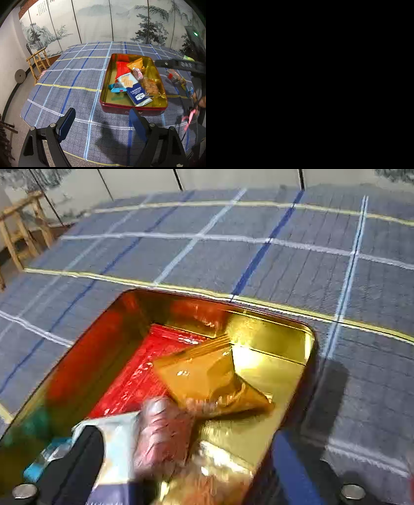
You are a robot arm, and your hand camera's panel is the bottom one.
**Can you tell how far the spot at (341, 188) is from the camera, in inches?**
It's roughly 32.8 inches from the lens.

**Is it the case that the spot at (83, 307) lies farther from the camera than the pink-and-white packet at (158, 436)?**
yep

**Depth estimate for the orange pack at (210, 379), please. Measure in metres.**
The depth is 0.196 metres.

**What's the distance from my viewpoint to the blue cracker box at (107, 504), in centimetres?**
It's about 16.4 centimetres away.

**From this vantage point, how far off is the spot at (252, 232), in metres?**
Its depth is about 0.377 metres.

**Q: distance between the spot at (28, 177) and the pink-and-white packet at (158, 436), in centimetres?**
My estimate is 196.5 centimetres.

